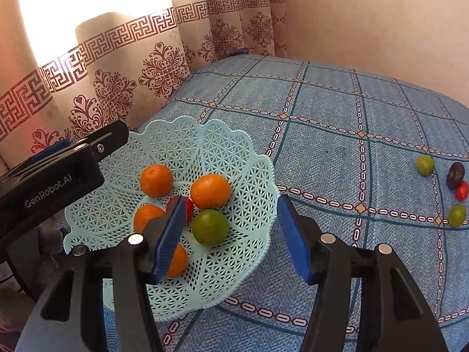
To pick up the green tomato at x=210, y=226, how wide is it across (cm)?
about 3.4 centimetres
Tell me how far it is between the curtain at x=117, y=68 and the blue checked bedspread at x=332, y=127. In cm, please.
about 43.7 centimetres
